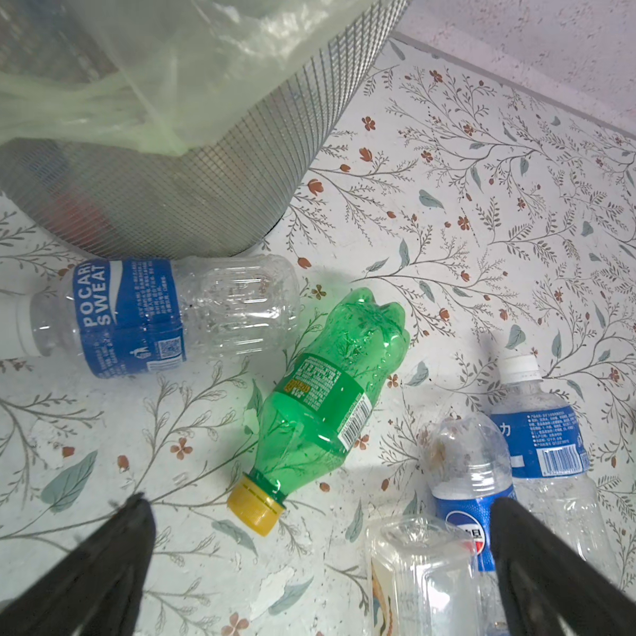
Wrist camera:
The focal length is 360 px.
In this image, is the green bottle @ (315, 412) less than 6.7 centimeters from the tips of the fingers? Answer yes or no.

no

